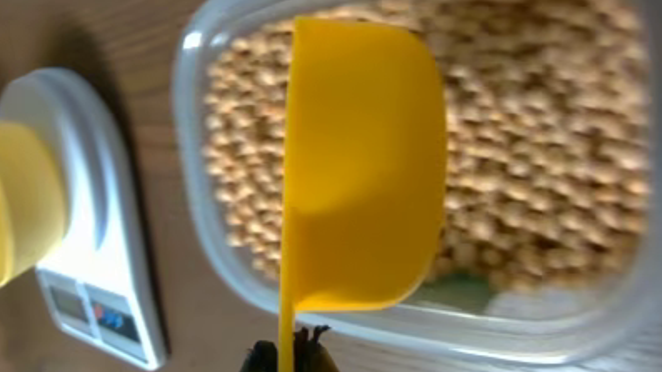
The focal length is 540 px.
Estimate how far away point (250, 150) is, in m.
0.201
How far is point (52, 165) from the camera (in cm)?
36.1
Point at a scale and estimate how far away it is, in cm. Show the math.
Pixel: (95, 282)
Opposite edges: (44, 68), (118, 357)
Size in pixels = √((118 − 44)² + (357 − 68)²) = 298 px
Physical size ≈ 22.2 cm
Distance from the camera = focal length × physical size / size in pixels = 540 × 22.2 / 298 = 40.2 cm
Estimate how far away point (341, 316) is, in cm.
17.6
